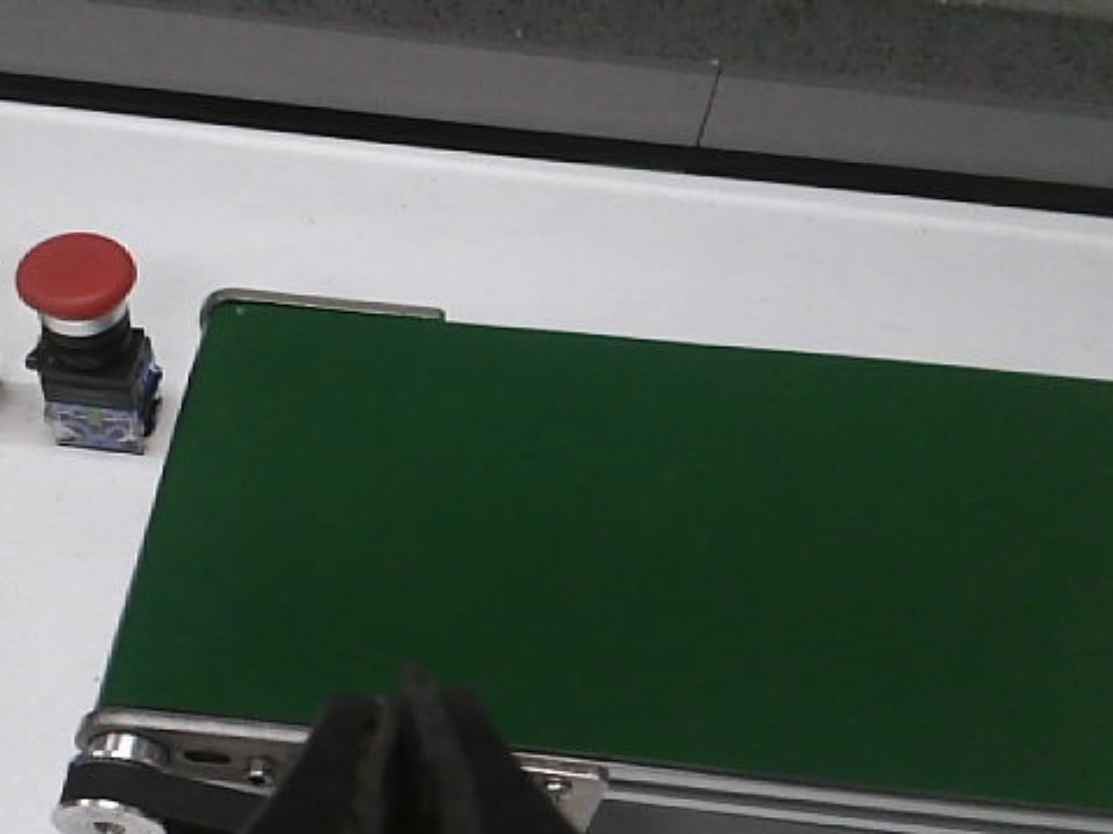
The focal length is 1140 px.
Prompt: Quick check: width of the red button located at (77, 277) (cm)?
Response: 3.7

